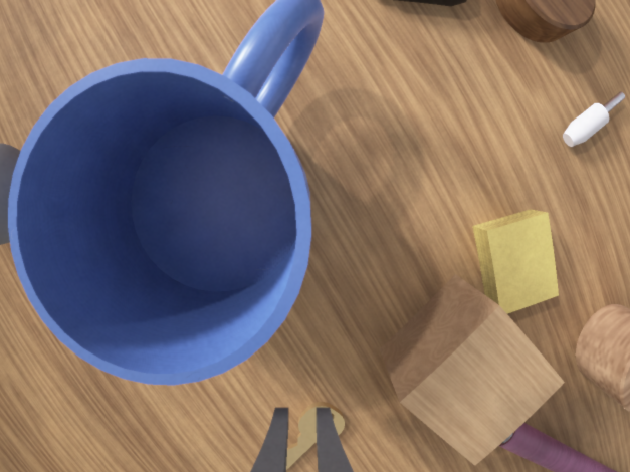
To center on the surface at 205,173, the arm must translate left.
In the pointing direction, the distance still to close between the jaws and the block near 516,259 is 1.7 inches.
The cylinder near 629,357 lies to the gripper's right.
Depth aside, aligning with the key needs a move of 0.1 inches right and 1.7 inches down.
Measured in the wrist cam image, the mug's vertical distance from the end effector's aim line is 2.1 inches up.
